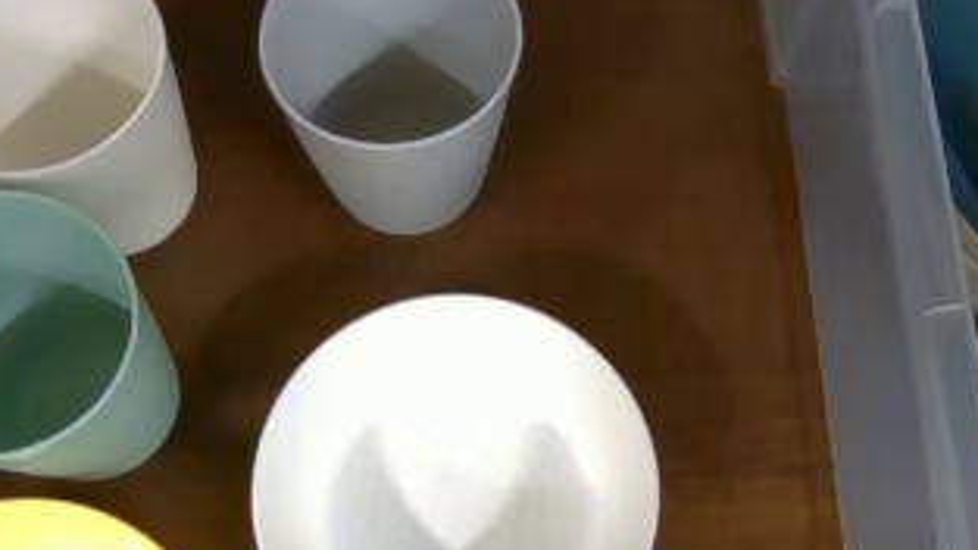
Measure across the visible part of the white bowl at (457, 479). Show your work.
Real size: about 12.1 cm
Opposite edges: (254, 498), (657, 498)
Size in pixels = 657 - 254 = 403 px
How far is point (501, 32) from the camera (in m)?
0.311
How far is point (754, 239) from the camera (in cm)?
37.7
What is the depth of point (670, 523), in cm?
34.5
